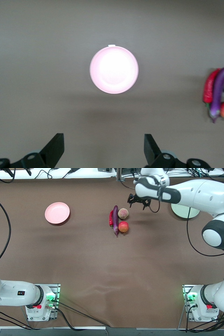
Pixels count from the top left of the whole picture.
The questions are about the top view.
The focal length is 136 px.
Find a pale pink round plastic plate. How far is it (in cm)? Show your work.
Pixel: (114, 70)
Edges: (96, 52), (131, 87)
Apparent span = sqrt((131 - 96)**2 + (87 - 52)**2) = 49 px
Physical span ~ 20.1 cm
Distance from the camera = focal length * physical span / apparent span = 136 * 20.1 / 49 = 55.8 cm
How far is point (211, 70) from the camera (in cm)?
58.8
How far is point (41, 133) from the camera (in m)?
0.62
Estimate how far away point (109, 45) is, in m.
0.57
